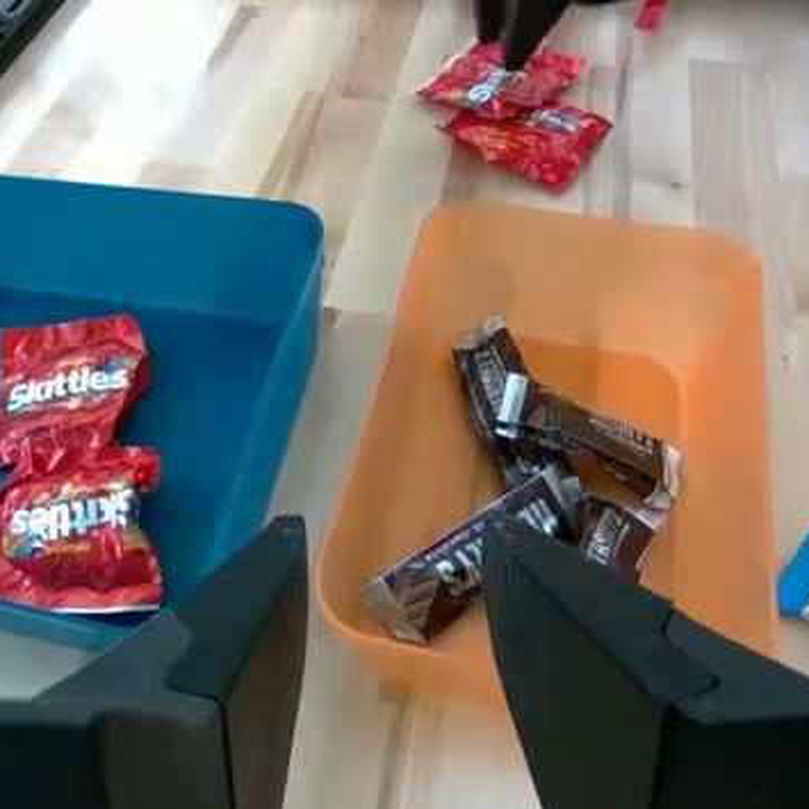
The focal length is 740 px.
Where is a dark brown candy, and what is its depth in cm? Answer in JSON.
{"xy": [538, 418], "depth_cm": 28.8}
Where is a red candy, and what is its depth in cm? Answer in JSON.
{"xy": [58, 554], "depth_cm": 28.0}
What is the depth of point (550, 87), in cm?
43.7
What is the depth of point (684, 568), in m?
0.269
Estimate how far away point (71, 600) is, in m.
0.274
